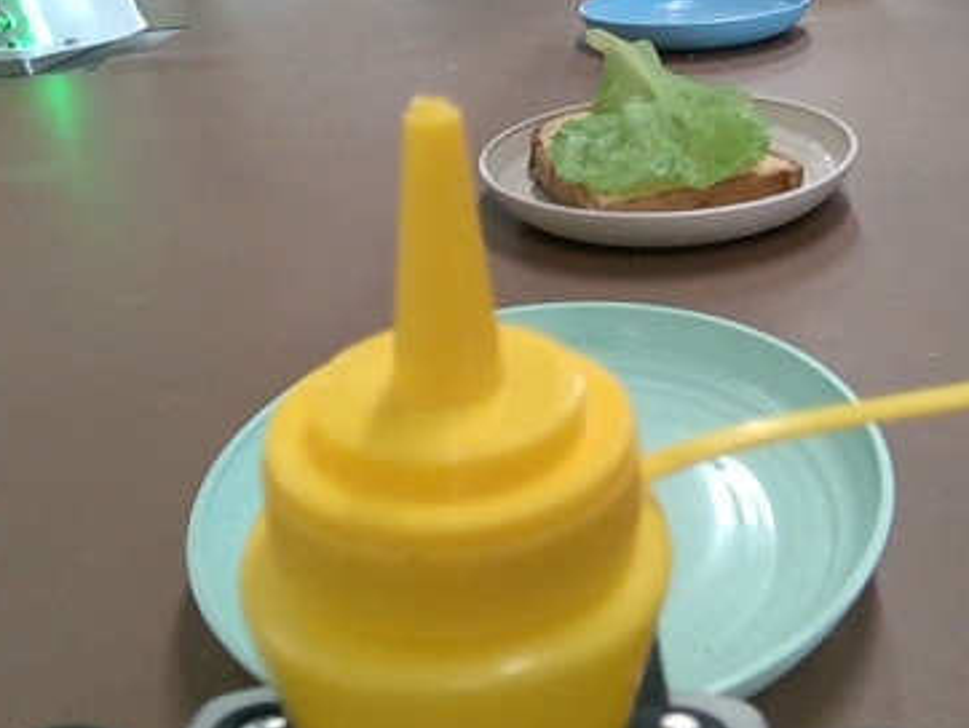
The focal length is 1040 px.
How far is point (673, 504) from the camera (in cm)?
30.7
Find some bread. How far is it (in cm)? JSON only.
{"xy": [774, 172], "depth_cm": 51.5}
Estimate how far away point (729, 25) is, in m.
0.808
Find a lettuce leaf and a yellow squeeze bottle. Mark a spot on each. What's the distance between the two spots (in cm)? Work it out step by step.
Lettuce leaf: pixel (662, 132), depth ≈ 52.2 cm
Yellow squeeze bottle: pixel (461, 555), depth ≈ 8.2 cm
Difference in the image plane ≈ 10.7 cm
Depth difference = 52.2 - 8.2 = 44.0 cm
Distance = √(difference in the image plane² + depth difference²) = √(10.7² + 44.0²) = 45.3 cm
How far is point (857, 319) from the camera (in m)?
0.414
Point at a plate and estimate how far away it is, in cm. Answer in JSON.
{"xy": [782, 528], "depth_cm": 28.9}
